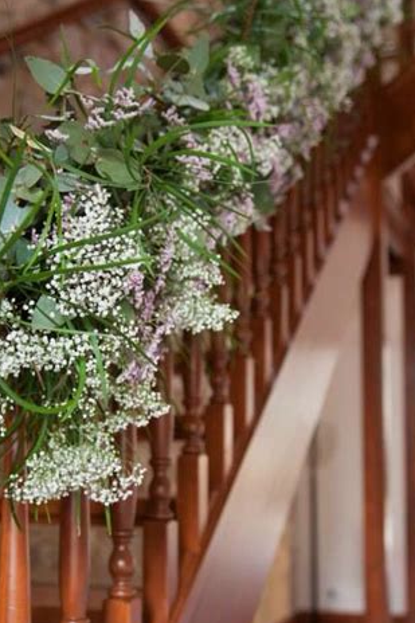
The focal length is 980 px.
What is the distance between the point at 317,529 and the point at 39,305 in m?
5.83

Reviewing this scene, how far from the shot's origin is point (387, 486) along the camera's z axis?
3.95 meters

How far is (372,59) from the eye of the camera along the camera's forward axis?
279 cm

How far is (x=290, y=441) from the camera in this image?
2.42 meters

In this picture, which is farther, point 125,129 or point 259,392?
point 259,392

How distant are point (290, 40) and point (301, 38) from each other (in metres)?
0.05

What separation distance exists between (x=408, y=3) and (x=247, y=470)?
228 cm

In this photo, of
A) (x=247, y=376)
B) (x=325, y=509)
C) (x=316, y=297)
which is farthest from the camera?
(x=325, y=509)

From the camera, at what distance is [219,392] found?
194 cm

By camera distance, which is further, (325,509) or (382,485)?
(325,509)

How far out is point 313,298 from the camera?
275 cm

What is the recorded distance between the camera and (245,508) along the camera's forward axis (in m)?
2.04

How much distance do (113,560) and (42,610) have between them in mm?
429

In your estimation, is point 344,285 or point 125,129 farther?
point 344,285

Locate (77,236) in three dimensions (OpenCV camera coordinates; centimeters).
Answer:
(-15, -9, 115)

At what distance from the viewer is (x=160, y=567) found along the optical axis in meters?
1.62

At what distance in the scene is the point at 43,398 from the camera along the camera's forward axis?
1152mm

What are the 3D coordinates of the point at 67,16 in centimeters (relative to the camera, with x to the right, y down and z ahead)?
(-48, -102, 342)

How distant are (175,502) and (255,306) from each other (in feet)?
2.07

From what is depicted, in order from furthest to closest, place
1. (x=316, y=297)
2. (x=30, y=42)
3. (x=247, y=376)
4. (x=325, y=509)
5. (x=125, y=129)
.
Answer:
(x=325, y=509) > (x=30, y=42) > (x=316, y=297) > (x=247, y=376) > (x=125, y=129)

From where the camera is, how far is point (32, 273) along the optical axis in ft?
3.61

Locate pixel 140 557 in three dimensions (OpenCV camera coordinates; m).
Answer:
(-0.16, 0.59, 2.32)

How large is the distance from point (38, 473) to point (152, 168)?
440 millimetres
